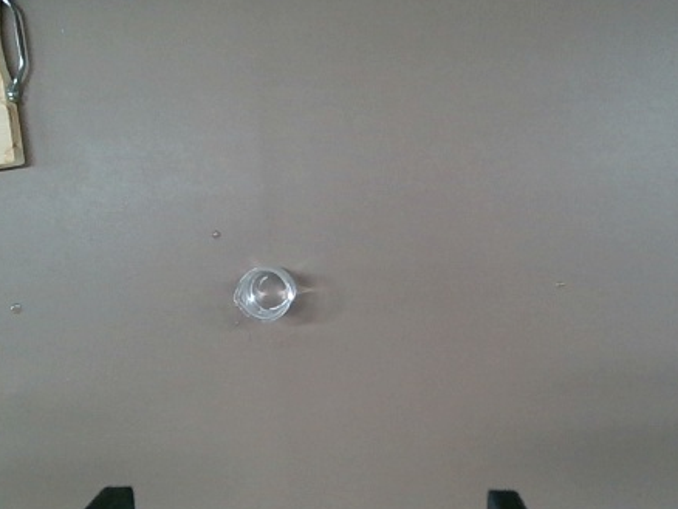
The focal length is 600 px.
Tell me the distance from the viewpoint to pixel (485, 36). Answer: Its depth is about 565 millimeters.
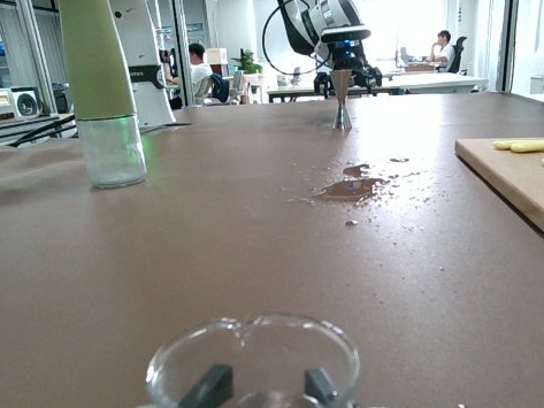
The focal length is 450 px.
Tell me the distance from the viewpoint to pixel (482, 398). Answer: Its depth is about 166 millimeters.
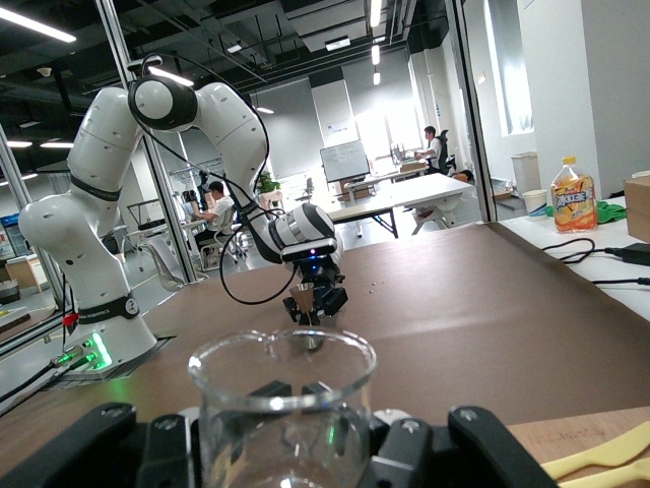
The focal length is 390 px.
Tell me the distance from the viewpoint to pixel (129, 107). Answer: Its depth is about 767 millimeters.
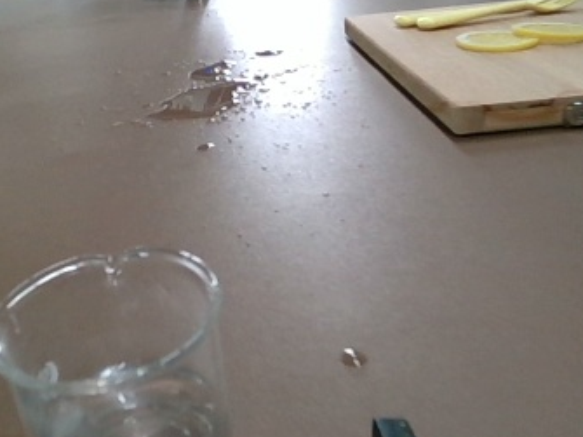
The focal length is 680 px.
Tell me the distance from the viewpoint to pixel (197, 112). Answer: Its depth is about 477 millimeters.
